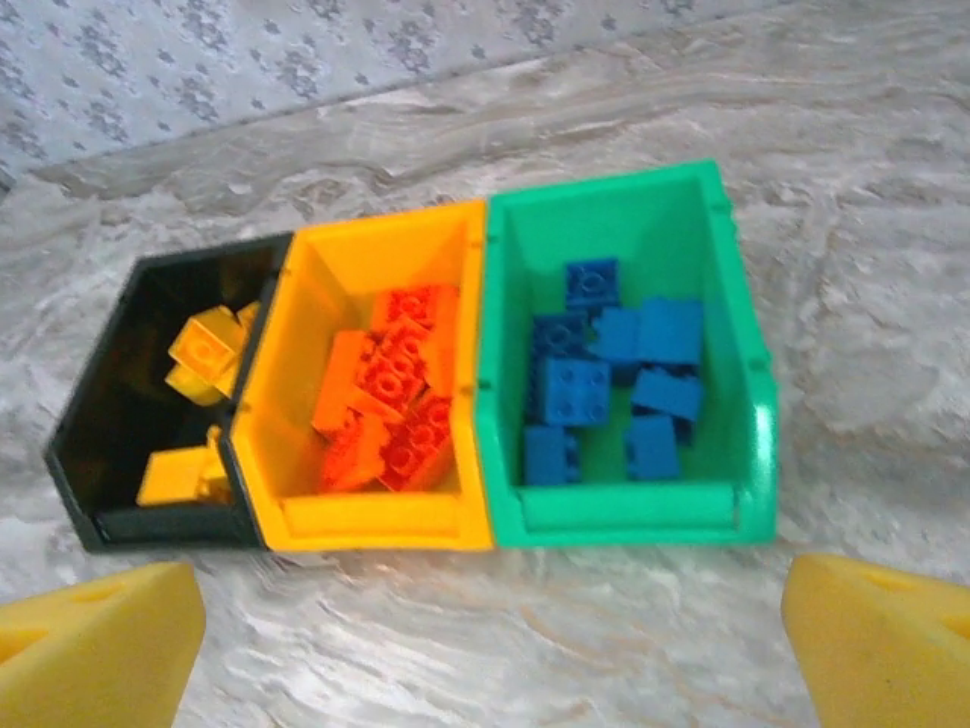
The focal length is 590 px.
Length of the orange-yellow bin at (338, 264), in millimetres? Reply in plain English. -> The true length of the orange-yellow bin at (338, 264), not its pixel size, is 183 mm.
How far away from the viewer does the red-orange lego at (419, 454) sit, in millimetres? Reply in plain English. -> Along the camera's viewing axis, the red-orange lego at (419, 454) is 320 mm out.
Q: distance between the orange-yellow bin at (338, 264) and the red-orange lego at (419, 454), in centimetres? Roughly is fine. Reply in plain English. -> Taking depth into account, the orange-yellow bin at (338, 264) and the red-orange lego at (419, 454) are 13 cm apart.
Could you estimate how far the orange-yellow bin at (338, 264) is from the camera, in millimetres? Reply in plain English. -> The camera is separated from the orange-yellow bin at (338, 264) by 365 mm.
